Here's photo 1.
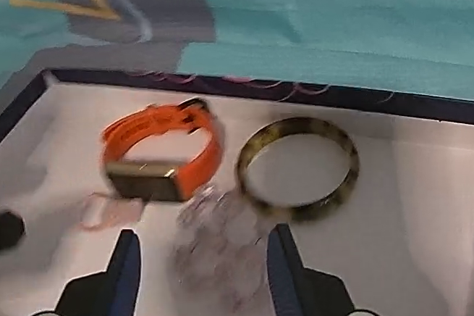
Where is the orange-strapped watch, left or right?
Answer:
Left.
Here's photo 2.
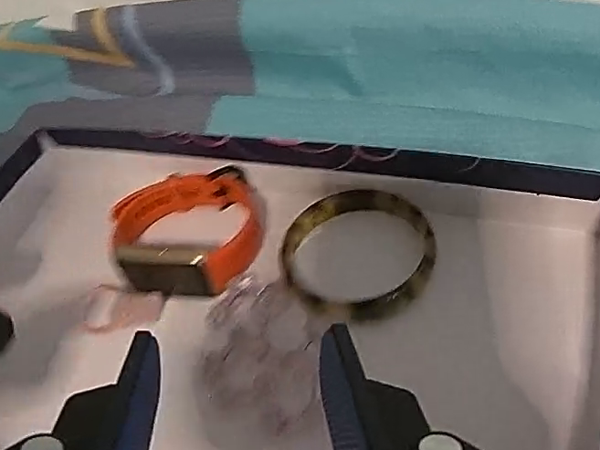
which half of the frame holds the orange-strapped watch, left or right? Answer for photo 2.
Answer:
Left.
